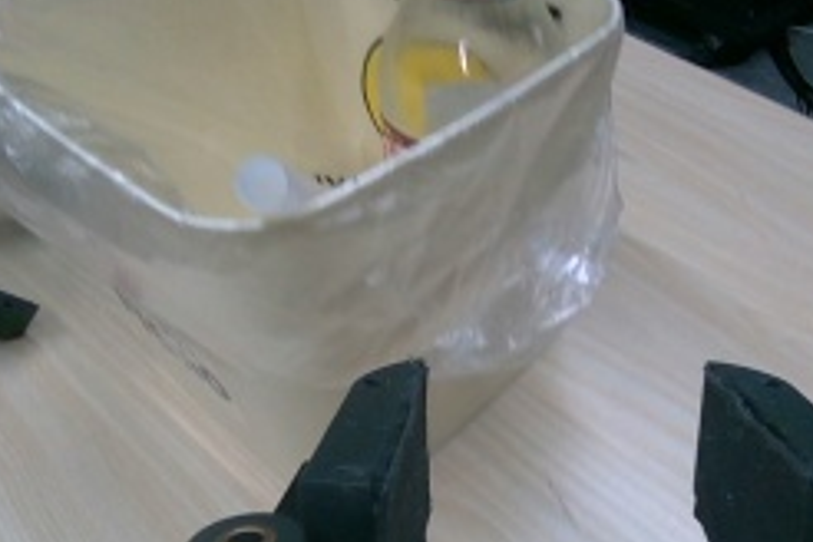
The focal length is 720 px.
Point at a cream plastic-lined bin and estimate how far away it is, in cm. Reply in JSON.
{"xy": [107, 84], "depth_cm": 25.2}
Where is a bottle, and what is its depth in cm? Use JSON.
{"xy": [470, 38], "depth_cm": 20.2}
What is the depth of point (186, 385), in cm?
30.2
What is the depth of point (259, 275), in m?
0.159
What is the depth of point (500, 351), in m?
0.225
